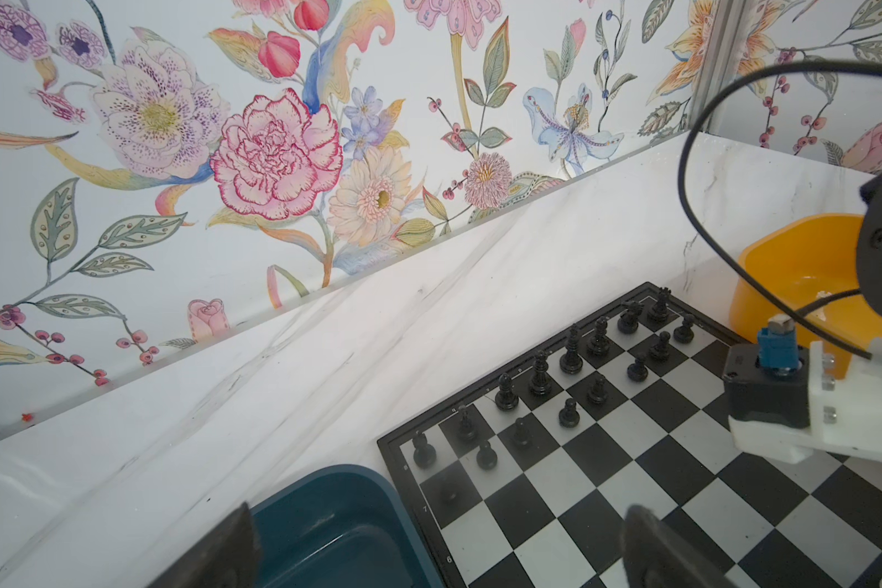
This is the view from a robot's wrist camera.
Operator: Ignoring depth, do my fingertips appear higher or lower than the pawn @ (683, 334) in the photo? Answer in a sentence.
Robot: The fingertips are lower in the photo.
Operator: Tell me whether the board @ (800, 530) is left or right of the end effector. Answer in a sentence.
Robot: With respect to the fingers, the board @ (800, 530) is located on the right.
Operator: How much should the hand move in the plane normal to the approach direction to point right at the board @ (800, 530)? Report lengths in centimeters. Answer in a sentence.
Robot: To line the gripper up with the board @ (800, 530) in its own frame, it should move 22.2 cm to the right and 12.2 cm down.
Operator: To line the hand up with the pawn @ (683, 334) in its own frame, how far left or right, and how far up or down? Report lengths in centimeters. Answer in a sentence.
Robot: To line the gripper up with the pawn @ (683, 334) in its own frame, it should move 22.4 cm to the right and 7.6 cm down.
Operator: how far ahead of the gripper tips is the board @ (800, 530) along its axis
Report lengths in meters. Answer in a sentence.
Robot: Along where the gripper points, the separation between its tips and the board @ (800, 530) is 0.084 m.
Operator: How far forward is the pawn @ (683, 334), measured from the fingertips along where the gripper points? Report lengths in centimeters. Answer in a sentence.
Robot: Measured along the approach axis, the fingertips are short of the pawn @ (683, 334) by 23.0 cm.
